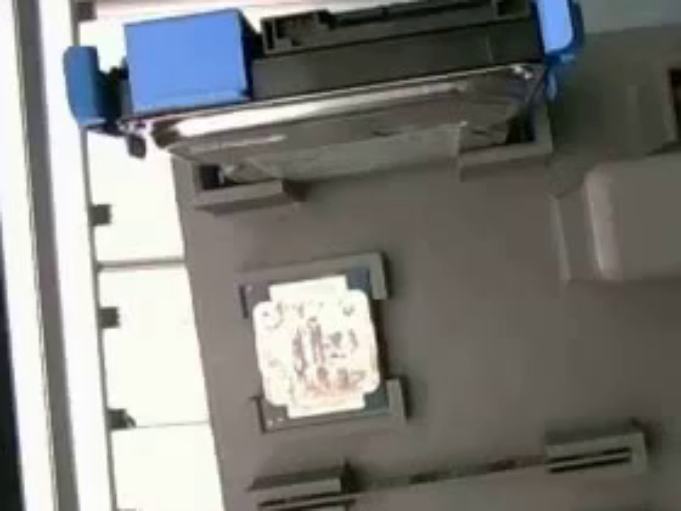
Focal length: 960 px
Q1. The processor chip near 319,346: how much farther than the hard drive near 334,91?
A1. Around 0.134 m

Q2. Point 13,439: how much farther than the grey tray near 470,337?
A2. Around 0.868 m

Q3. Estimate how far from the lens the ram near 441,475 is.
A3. Around 0.355 m

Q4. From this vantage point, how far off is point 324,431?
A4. Around 0.355 m

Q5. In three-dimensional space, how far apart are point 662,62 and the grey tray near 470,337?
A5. Around 0.122 m

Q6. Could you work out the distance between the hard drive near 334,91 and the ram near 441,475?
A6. Around 0.185 m

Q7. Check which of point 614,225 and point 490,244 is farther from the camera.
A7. Point 490,244

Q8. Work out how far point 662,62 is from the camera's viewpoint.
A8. Around 0.313 m

